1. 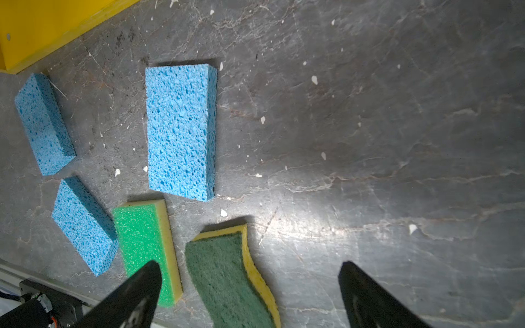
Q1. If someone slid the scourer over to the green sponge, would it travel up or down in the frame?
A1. down

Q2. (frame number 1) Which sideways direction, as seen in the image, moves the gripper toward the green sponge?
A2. left

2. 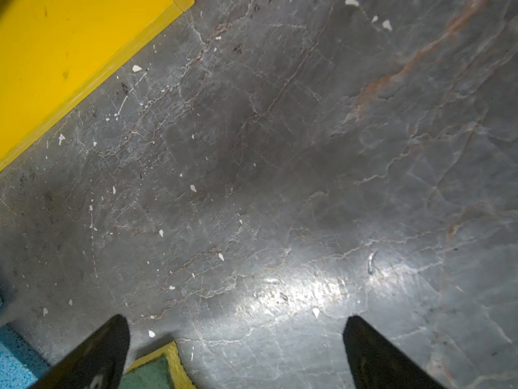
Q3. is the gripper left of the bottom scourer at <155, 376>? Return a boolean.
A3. false

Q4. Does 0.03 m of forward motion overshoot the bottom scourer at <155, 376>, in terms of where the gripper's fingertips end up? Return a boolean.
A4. false

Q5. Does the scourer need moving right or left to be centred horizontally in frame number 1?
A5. right

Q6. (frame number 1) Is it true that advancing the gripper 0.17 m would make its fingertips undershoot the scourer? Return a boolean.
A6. false

